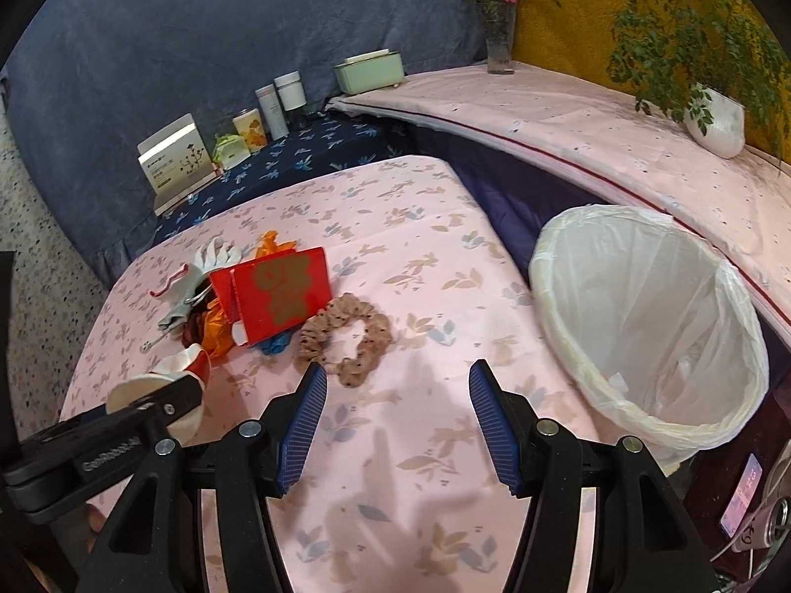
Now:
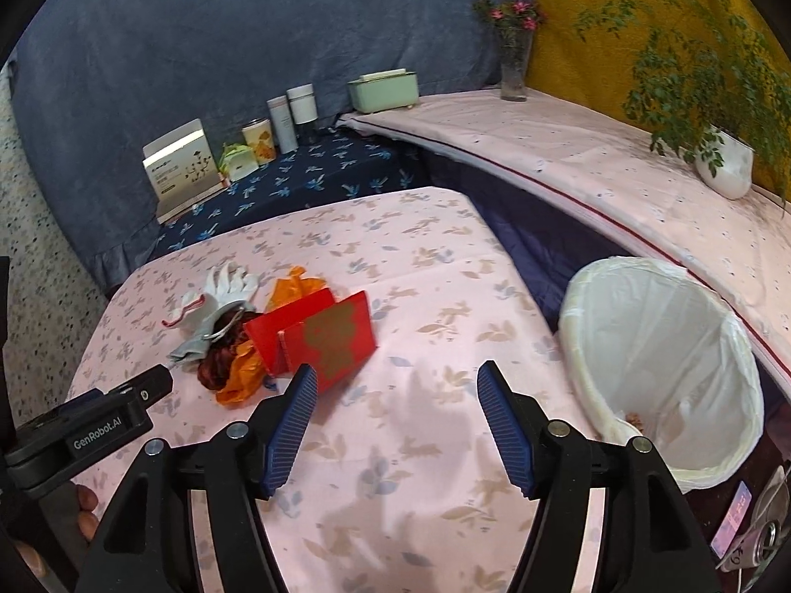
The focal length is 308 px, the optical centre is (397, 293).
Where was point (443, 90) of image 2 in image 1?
[430, 68]
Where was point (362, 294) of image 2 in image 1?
[321, 247]
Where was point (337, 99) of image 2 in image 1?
[324, 83]
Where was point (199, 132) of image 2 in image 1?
[191, 126]
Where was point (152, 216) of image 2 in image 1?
[150, 210]
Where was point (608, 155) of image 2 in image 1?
[592, 116]
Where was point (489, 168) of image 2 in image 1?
[467, 133]
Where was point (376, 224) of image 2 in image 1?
[353, 192]
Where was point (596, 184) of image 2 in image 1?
[573, 140]
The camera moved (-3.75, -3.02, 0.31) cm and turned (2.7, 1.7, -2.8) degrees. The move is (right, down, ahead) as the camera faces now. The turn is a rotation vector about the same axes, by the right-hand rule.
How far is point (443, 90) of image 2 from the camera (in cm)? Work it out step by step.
Match in image 1: (430, 68)
Lens distortion: too large to triangulate
Estimated depth ≈ 97.4 cm
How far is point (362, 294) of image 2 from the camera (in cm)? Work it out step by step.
Match in image 1: (321, 247)
Lens distortion: small
Without the rotation = (321, 247) rotated by (-2.7, -1.7, 2.8) degrees = (314, 258)
Disparity in x = 314 - 362 = -48 px
Pixels from centre = 314 - 397 = -83 px
Depth = (focal length · move right - pixels from centre · move ahead) / disparity = (308 · (-3.75) - (-83) · 0.31) / (-48) = (-1155 - (-25.73)) / (-48) = -1129.27 / (-48) = 23.5 cm
